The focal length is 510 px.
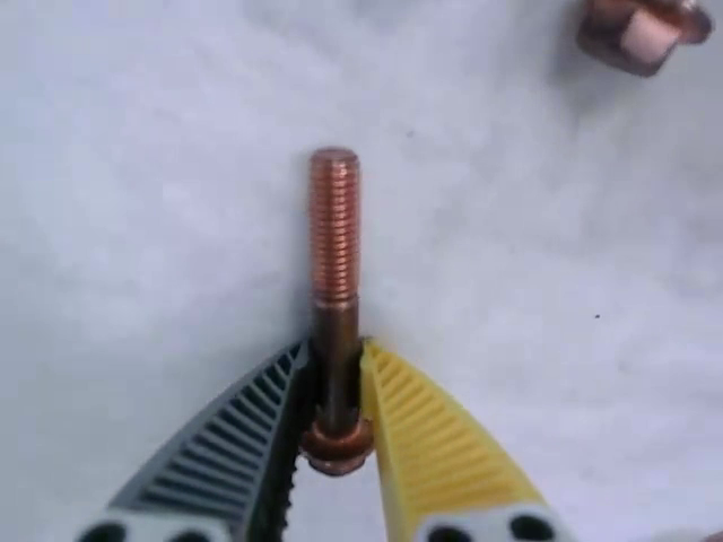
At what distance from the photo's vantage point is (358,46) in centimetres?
9.7

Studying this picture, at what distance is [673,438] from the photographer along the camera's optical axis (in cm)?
15.2

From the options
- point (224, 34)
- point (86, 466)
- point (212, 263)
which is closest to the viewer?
point (224, 34)

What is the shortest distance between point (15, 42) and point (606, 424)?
0.166 m

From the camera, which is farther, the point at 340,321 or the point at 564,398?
the point at 564,398

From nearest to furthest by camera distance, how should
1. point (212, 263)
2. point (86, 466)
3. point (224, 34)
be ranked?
point (224, 34), point (212, 263), point (86, 466)

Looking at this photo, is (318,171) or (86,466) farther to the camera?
(86,466)

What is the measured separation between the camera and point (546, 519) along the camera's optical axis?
7.5cm

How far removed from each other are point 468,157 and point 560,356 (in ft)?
0.199

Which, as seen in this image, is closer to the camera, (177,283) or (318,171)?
(318,171)

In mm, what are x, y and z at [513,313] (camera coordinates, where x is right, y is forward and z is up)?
(37, 127, -10)

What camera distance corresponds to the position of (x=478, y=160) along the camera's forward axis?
109 millimetres

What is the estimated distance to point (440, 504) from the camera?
0.268 feet

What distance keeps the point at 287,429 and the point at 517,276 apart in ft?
0.210

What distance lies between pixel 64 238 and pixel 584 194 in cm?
11.4

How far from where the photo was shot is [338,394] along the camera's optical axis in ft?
0.381

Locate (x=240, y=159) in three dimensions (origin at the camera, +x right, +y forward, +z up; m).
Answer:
(-0.025, 0.105, 0.023)

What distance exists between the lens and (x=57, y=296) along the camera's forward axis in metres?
0.115

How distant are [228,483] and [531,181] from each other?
0.279 feet

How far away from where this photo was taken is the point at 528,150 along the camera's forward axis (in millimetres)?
109

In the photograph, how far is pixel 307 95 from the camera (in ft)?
0.329

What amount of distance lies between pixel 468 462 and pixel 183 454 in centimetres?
5.0

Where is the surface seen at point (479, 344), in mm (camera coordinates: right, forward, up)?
(30, 130, -19)
